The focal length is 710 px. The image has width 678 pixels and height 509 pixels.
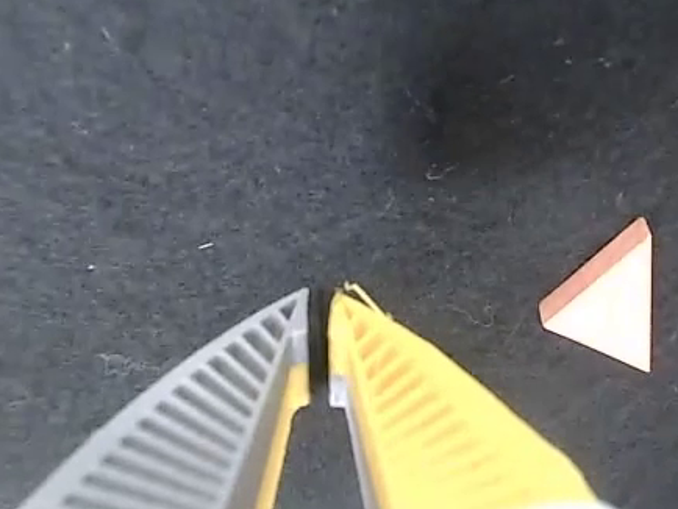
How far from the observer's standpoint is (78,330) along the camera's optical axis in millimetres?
176

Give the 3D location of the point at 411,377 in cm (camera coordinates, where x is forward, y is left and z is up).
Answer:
(11.0, -1.1, -1.9)

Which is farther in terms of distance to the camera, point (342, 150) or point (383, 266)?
point (383, 266)

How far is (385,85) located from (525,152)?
0.108ft

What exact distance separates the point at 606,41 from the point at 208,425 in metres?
0.093

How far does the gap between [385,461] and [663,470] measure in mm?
170

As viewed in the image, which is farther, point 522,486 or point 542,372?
point 542,372

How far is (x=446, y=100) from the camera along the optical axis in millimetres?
132

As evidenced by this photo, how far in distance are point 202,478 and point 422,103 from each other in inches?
3.07

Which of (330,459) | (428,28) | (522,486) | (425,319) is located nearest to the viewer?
(522,486)

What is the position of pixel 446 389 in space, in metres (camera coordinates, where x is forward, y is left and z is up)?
(0.106, -0.016, -0.020)

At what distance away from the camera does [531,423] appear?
0.684 ft

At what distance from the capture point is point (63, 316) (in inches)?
6.81

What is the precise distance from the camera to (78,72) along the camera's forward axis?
0.420ft

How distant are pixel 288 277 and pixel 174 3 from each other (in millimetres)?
68

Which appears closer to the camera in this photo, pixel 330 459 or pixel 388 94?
pixel 388 94

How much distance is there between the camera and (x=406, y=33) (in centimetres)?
12.2

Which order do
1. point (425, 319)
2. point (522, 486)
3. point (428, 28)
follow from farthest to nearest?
1. point (425, 319)
2. point (428, 28)
3. point (522, 486)

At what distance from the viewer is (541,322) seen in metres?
0.177

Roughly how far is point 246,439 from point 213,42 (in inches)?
2.71

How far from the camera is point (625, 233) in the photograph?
0.513 ft

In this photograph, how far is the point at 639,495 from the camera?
0.240 m

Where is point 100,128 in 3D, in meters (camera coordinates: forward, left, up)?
(0.136, 0.046, 0.024)
